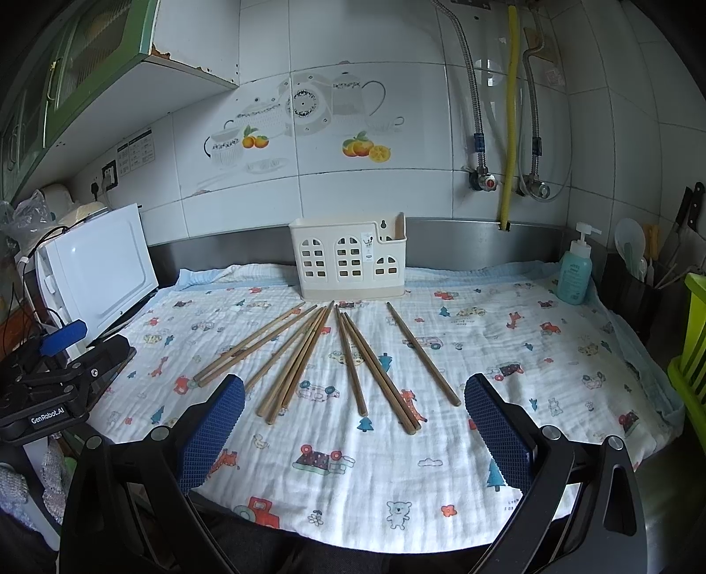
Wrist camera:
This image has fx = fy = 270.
| distance from camera to the printed white cloth seen at (507, 353) (centimetres) | 32.1 |
| larger camera distance the surface at (226, 502) or the surface at (297, 300) | surface at (297, 300) |
| the soap bottle seen at (573, 273) / the cream utensil holder seen at (349, 265) distance (centimetres) | 43.3 |
| sensor-to-soap bottle seen at (573, 273) distance (centimetres) | 39.0 |
| distance between the printed white cloth seen at (507, 353) and the surface at (127, 258) (centimetres) | 79.2 |
| the surface at (479, 379) depth estimate (centimetres) | 9.6 |
